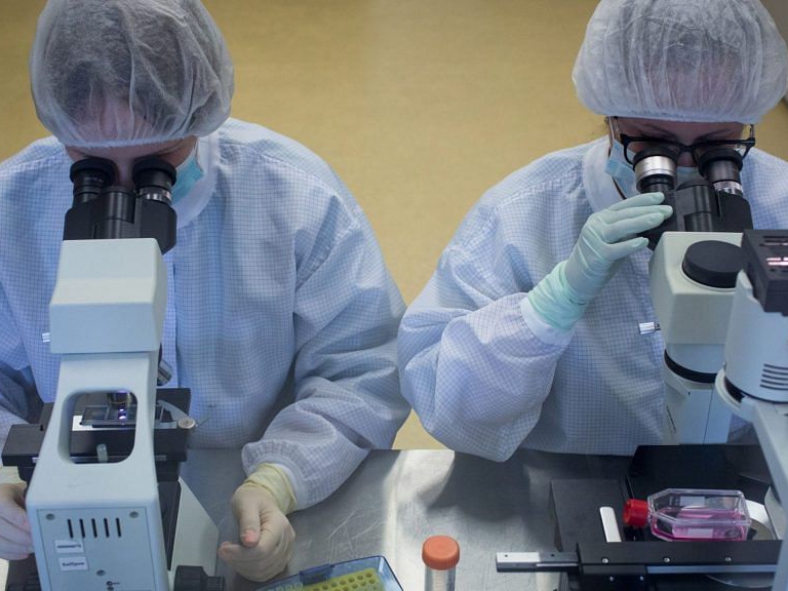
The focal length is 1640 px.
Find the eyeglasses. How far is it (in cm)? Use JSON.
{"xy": [681, 149], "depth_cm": 168.0}
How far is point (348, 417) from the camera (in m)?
1.793
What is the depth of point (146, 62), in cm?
166.9
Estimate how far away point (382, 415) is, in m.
1.822
